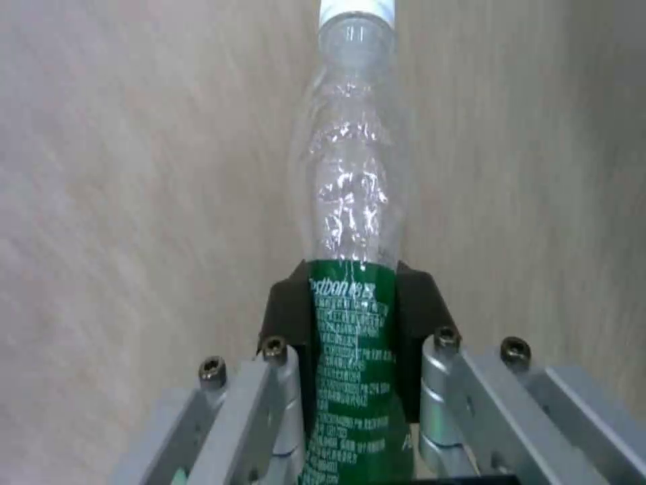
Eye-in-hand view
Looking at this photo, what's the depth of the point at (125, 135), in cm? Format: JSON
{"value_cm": 24.3}

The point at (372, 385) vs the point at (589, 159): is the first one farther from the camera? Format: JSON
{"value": false}

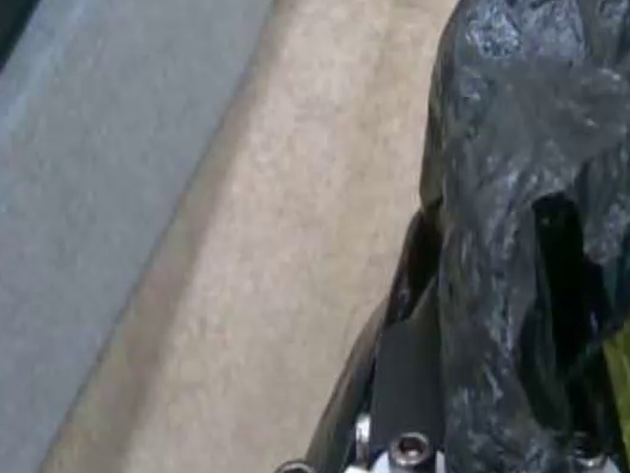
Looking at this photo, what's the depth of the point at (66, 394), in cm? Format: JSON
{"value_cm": 48.3}

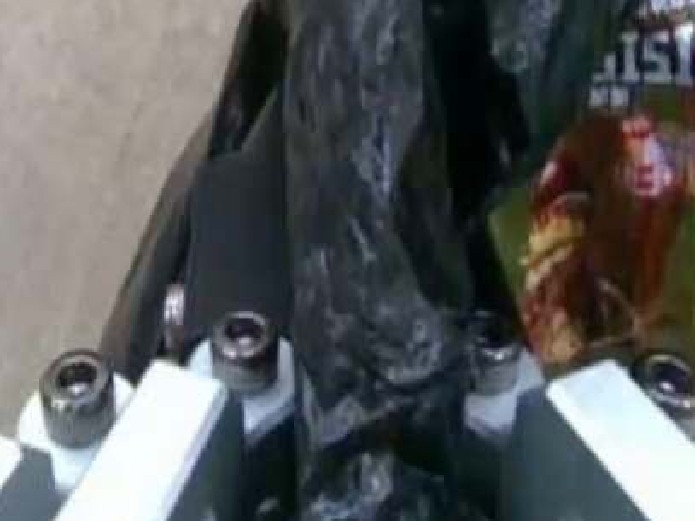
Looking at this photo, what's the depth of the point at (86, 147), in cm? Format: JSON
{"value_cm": 45.4}

